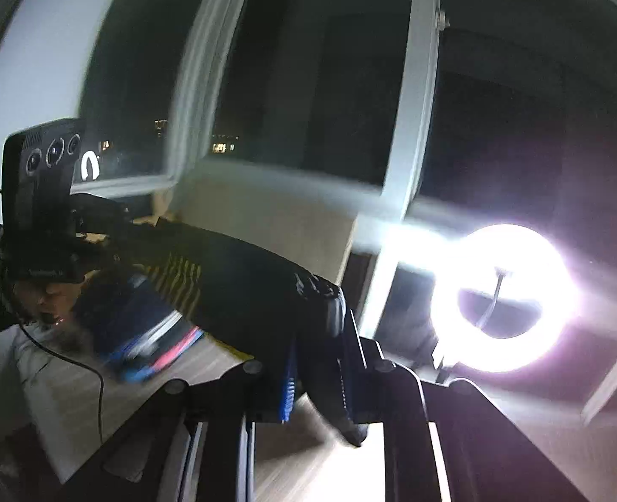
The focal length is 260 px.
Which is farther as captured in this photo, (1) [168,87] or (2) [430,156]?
(1) [168,87]

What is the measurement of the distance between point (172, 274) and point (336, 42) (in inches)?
25.04

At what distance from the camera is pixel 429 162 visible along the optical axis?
19.13 inches

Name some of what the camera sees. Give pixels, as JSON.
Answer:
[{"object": "ring light", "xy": [505, 296]}]

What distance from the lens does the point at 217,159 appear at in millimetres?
707

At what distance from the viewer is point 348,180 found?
1.822ft

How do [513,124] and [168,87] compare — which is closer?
[513,124]

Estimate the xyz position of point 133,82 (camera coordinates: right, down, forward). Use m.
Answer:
(-0.544, -0.509, 0.544)

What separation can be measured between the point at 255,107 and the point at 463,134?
0.526 m

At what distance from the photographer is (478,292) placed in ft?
1.393

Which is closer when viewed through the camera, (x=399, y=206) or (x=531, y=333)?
(x=531, y=333)

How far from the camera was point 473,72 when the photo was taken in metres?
0.386

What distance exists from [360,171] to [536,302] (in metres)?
0.462

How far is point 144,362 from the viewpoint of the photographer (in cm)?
45.4

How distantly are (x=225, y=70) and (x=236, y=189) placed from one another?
412mm

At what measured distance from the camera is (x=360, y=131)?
51.9 centimetres

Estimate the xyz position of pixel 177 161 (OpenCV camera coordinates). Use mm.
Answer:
(-441, -298, 768)

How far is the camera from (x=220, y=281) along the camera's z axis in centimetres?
15.0
